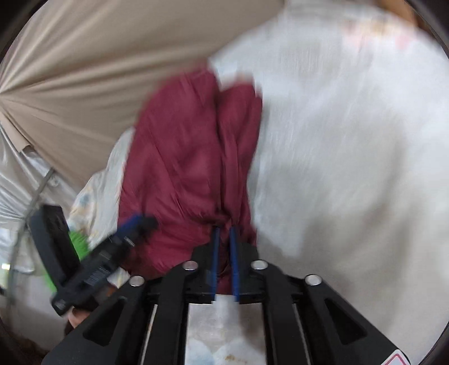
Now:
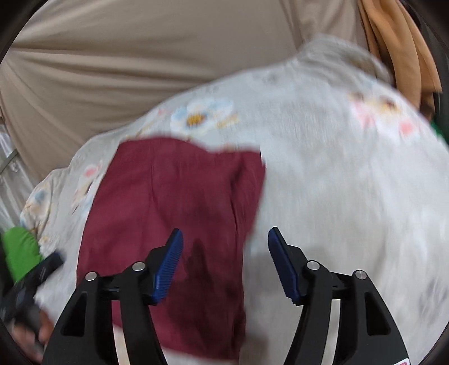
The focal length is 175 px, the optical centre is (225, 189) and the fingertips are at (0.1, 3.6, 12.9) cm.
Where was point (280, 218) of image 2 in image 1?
[283, 138]
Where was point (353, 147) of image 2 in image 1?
[349, 63]
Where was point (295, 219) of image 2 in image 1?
[296, 135]
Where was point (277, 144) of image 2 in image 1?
[277, 81]
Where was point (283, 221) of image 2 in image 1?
[286, 141]
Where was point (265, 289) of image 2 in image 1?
[276, 201]
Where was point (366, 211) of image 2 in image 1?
[369, 115]
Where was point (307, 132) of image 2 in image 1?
[303, 63]
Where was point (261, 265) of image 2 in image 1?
[269, 178]
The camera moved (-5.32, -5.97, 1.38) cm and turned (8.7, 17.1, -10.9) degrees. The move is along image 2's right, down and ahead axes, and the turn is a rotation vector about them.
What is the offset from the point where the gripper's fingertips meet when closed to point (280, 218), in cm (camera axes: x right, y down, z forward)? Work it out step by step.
Match in image 1: (283, 138)
Lens distortion: small
Corrected for the turn = (283, 138) rotated by (-8.7, -17.1, 10.9) degrees = (234, 174)
Disparity in x = 234 - 280 = -46 px
Pixels from centre = 234 - 225 = 9 px
Depth = (focal length * move right - pixels from centre * move ahead) / disparity = (175 * (-5.32) - 9 * 1.38) / (-46) = (-931 - 12.42) / (-46) = -943.42 / (-46) = 20.5 cm
Right of the camera ≈ 6.7 cm
Down from the camera ≈ 3.5 cm
From the fingertips = (right, down, depth) - fingertips = (6.7, 3.5, 20.5) - (0.1, 3.6, 12.9) = (6.6, -0.1, 7.6) cm
Between the fingers? no
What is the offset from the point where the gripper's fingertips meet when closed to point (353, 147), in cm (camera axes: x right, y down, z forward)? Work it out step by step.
Match in image 1: (349, 63)
Lens distortion: too large to triangulate
Estimated depth ≈ 23.7 cm
Right of the camera ≈ 22.1 cm
Down from the camera ≈ -7.3 cm
From the fingertips = (right, down, depth) - fingertips = (22.1, -7.3, 23.7) - (0.1, 3.6, 12.9) = (22.0, -10.9, 10.8) cm
Between the fingers? no
